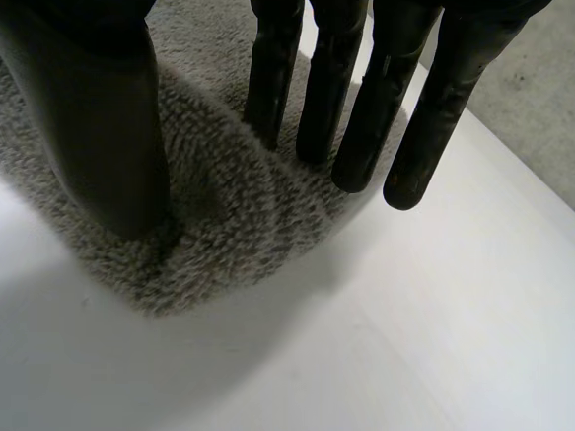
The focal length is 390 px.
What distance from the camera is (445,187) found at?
1.093ft

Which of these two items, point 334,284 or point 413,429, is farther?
point 334,284

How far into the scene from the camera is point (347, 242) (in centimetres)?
19.9

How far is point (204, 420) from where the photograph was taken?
115 mm

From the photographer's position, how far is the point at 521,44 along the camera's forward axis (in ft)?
1.85

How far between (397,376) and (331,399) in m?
0.04

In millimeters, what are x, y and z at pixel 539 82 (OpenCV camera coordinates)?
(362, -191, 564)

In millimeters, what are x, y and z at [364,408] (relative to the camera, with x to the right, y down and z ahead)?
(29, 73, 146)

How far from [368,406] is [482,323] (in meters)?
0.11

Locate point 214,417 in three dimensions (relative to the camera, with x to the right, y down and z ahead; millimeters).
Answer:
(-22, 62, 117)

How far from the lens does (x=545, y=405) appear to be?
0.21m

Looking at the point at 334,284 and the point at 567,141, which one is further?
the point at 567,141

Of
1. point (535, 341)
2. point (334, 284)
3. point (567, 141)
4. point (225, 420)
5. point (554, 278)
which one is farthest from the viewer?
point (567, 141)

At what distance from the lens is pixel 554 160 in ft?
1.89

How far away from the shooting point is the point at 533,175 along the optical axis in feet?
1.91

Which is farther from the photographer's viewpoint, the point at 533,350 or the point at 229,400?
the point at 533,350

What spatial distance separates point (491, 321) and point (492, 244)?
94mm

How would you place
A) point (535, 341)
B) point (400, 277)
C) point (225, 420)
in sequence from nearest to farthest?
point (225, 420) < point (400, 277) < point (535, 341)

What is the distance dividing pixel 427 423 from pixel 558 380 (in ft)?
0.41

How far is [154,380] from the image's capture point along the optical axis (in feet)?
0.39

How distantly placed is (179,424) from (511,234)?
1.081 ft

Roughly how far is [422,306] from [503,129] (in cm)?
51.3

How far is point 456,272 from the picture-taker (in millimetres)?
244
